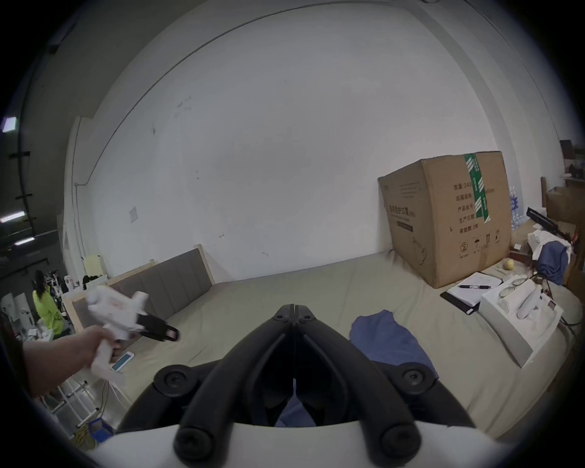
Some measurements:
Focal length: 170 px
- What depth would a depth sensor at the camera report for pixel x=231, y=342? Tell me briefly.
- Roughly 57 centimeters from the viewpoint.
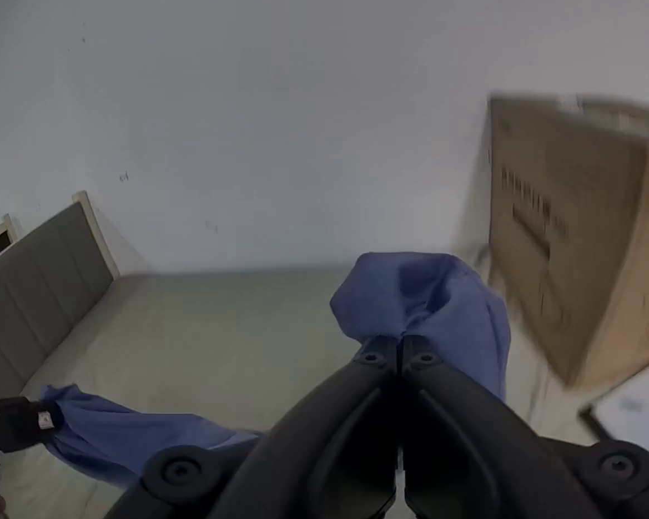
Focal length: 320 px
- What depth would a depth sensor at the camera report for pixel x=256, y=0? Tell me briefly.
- Roughly 67 centimeters from the viewpoint.
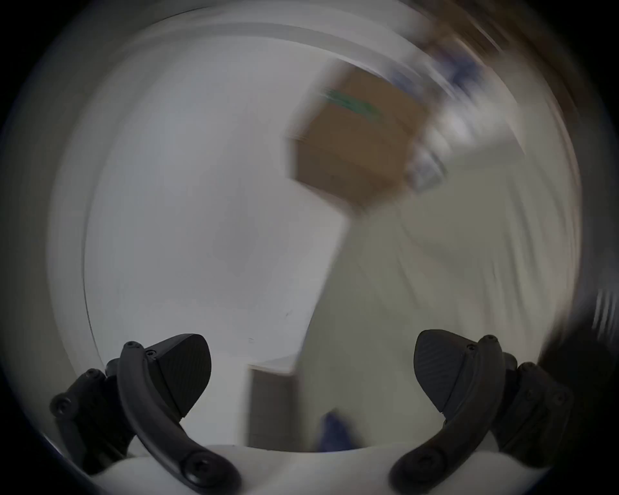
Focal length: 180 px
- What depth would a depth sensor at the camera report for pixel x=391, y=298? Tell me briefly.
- Roughly 49 centimeters from the viewpoint.
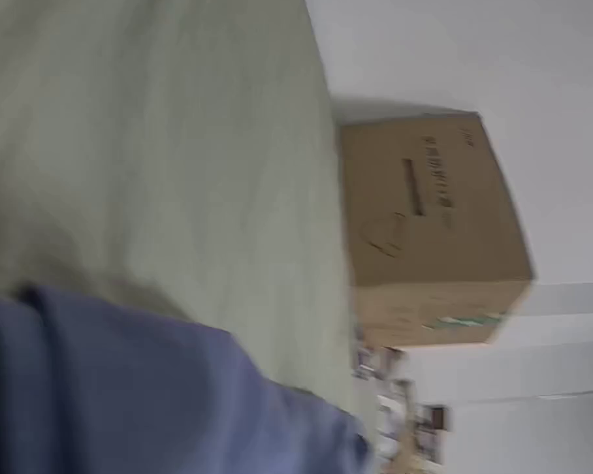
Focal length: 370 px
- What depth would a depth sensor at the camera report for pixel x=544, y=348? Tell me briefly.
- Roughly 288 centimeters from the viewpoint.
